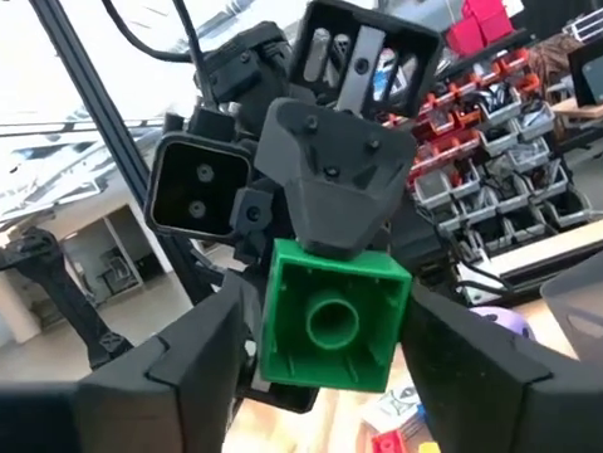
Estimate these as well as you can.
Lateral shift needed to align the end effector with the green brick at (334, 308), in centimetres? 0.4cm to the right
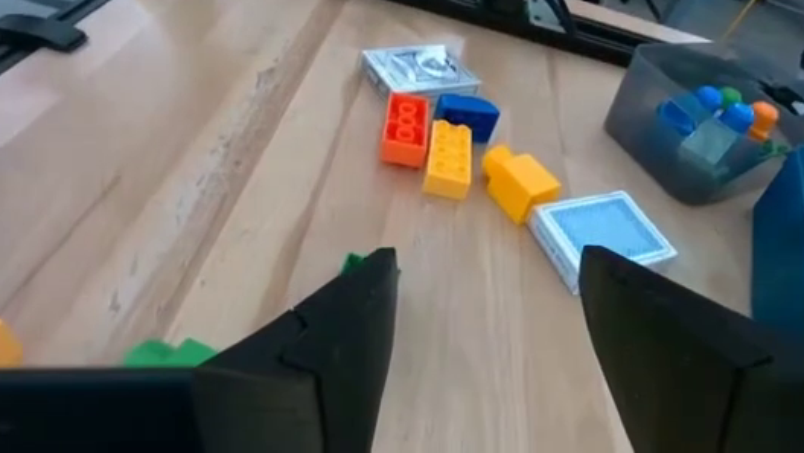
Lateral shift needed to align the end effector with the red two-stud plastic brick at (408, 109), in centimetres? 3.5cm to the left
